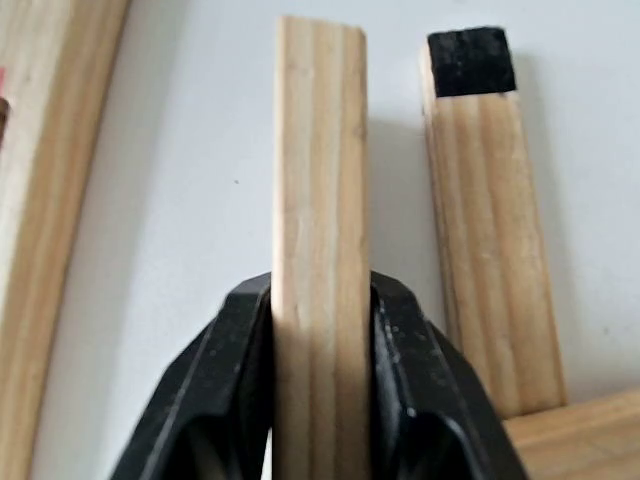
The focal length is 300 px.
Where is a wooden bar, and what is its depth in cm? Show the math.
Location: (321, 244)
Edge pixels: (274, 248), (367, 248)
Span in pixels = 367 - 274 = 93 px
Actual span ~ 2.1 cm
Depth = focal length * actual span / span in pixels = 300 * 2.1 / 93 = 6.8 cm
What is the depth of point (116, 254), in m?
0.12
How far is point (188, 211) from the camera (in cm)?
11.5
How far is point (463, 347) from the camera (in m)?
0.10
